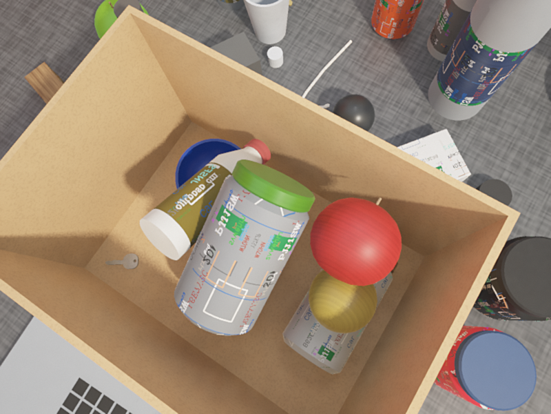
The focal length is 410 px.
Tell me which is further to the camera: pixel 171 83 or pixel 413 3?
pixel 413 3

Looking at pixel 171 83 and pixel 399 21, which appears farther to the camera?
pixel 399 21

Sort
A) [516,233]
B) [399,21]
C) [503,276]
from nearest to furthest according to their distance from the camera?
[503,276] < [516,233] < [399,21]

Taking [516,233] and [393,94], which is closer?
[516,233]

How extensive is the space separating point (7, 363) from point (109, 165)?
0.281 metres

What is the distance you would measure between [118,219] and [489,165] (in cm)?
50.2

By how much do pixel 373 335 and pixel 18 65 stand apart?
2.154 ft

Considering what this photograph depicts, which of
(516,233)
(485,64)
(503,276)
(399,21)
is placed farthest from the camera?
(399,21)

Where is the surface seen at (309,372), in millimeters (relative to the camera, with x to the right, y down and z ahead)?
(41, 199, 486)

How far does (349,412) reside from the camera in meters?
0.423

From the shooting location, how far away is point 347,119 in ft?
1.699

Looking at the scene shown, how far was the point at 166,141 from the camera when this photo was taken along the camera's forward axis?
1.808 ft

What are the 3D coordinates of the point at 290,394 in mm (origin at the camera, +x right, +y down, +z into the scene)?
(18, 222, 482)

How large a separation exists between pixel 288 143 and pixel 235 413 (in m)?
0.267

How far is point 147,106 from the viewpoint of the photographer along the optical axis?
0.473m

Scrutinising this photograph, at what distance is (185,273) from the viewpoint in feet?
1.202

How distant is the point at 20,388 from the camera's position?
495mm

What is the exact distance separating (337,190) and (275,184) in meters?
0.169

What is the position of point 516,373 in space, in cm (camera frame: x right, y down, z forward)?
(21.6, 14.9, 36.4)

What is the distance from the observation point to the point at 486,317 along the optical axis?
1.616 feet

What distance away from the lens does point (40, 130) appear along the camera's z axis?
0.355m

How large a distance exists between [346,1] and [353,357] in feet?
1.686

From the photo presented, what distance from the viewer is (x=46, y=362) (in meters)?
0.501
